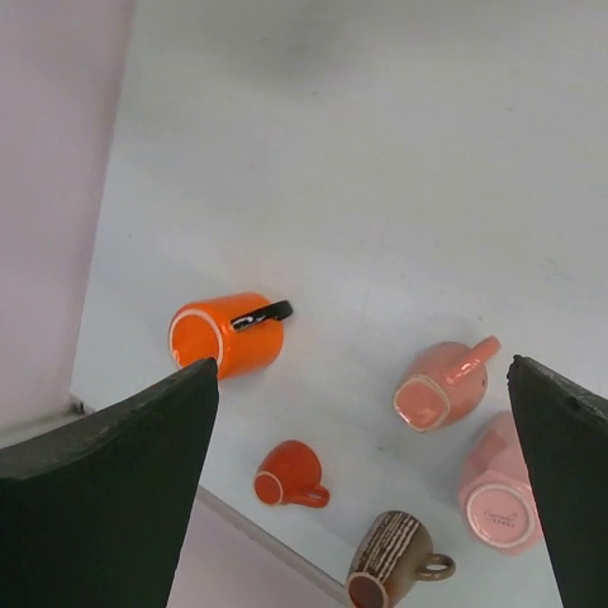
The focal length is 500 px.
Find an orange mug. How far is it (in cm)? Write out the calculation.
Location: (236, 329)
Edge pixels: (170, 347), (281, 325)
Span in pixels = √((281 - 170)² + (347 - 325)²) = 113 px
Real span ≈ 11.3 cm
Distance from the camera = focal length · real span / span in pixels = 500 · 11.3 / 113 = 50.0 cm
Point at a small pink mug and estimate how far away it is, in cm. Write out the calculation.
Location: (495, 497)
Edge pixels: (481, 438), (510, 554)
Span in pixels = √((510 - 481)² + (554 - 438)²) = 120 px
Real span ≈ 8.4 cm
Distance from the camera = focal length · real span / span in pixels = 500 · 8.4 / 120 = 35.0 cm
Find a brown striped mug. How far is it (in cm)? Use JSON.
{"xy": [394, 557], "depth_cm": 44.2}
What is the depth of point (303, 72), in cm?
49.0
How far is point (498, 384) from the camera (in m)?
0.445
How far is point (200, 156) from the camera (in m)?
0.556
